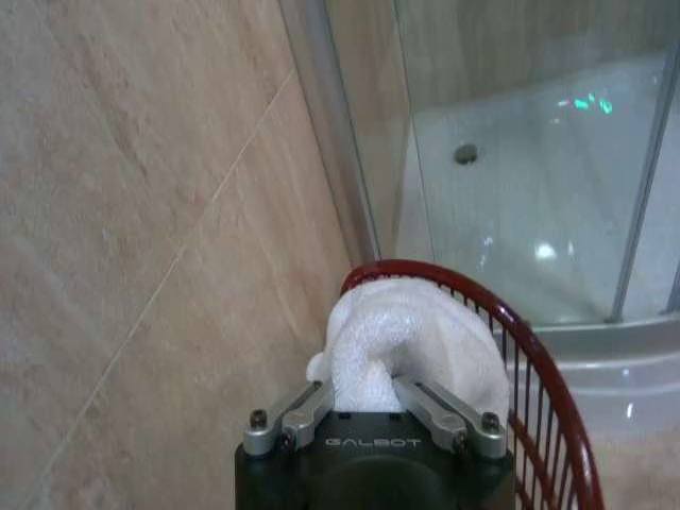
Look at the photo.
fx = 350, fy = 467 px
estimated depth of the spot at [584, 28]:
35.1 cm
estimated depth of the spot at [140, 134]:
20.7 cm
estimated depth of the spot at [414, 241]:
51.8 cm
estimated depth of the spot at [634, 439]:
58.5 cm
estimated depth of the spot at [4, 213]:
14.4 cm
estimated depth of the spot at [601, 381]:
55.6 cm
